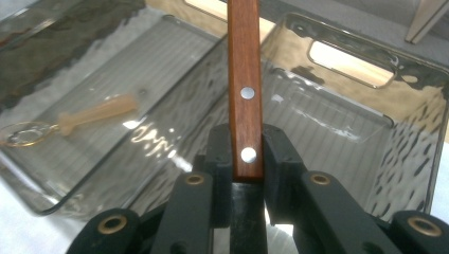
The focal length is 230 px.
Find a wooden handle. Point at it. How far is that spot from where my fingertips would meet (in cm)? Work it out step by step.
Where the fingertips would meet: at (242, 140), depth ≈ 11.2 cm
Wooden handle: at (122, 103), depth ≈ 24.5 cm
Ahead = object depth - fingertip depth = 24.5 - 11.2 = 13.3 cm
Right of the fingertips ≈ -11.7 cm
Down from the fingertips ≈ -3.2 cm
Straight-line distance = √(ahead² + right² + down²) = √(13.3² + (-11.7)² + (-3.2)²) = 18.0 cm
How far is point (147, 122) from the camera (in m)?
0.173
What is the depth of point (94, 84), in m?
0.275
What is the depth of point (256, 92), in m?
0.097
